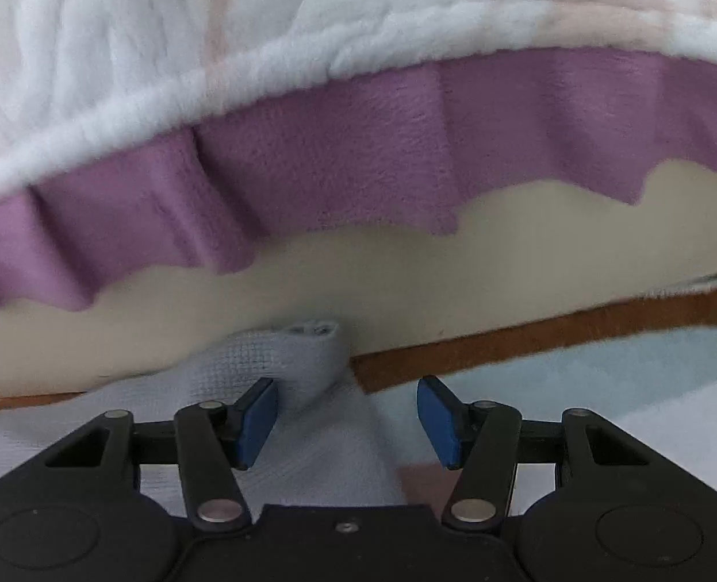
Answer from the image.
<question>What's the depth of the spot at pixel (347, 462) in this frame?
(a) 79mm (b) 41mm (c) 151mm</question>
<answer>c</answer>
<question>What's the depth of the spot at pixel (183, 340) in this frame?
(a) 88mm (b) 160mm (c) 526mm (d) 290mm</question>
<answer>b</answer>
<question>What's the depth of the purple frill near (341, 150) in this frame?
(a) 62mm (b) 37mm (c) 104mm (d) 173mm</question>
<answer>c</answer>
